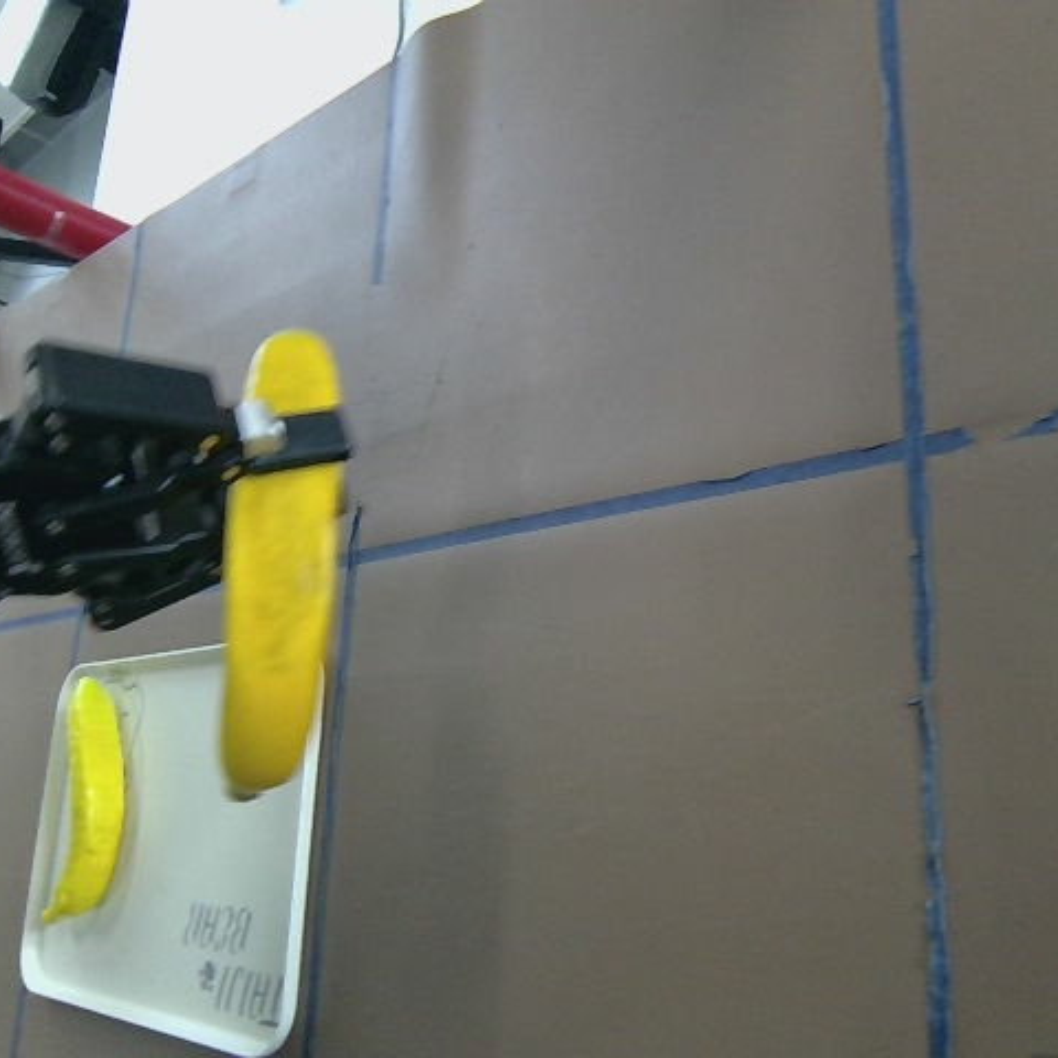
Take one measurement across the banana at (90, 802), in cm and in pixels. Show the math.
Actual size ≈ 17.5 cm
Opposite edges: (78, 913), (104, 689)
Apparent size = √((104 - 78)² + (913 - 689)²) = 226 px
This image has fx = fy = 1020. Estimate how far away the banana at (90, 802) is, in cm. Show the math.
Distance from the camera = focal length × actual size / apparent size = 1020 × 17.5 / 226 = 79.0 cm
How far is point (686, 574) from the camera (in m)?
0.518
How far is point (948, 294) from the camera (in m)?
0.459
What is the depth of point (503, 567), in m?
0.603
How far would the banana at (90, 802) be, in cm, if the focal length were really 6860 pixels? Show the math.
Distance from the camera = focal length × actual size / apparent size = 6860 × 17.5 / 226 = 531.2 cm
